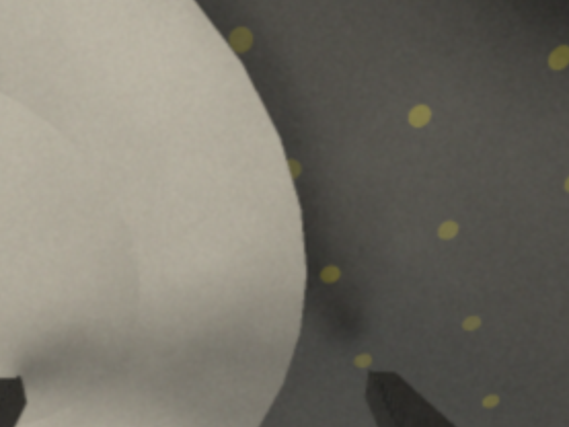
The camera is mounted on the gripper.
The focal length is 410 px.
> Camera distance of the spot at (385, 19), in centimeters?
I'd say 9.8 cm.
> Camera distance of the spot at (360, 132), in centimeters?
I'd say 10.7 cm.
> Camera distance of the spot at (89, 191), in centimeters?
I'd say 9.4 cm.
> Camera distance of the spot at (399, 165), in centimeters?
I'd say 11.3 cm.
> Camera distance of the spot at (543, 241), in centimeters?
I'd say 13.0 cm.
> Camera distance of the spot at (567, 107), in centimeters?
I'd say 11.5 cm.
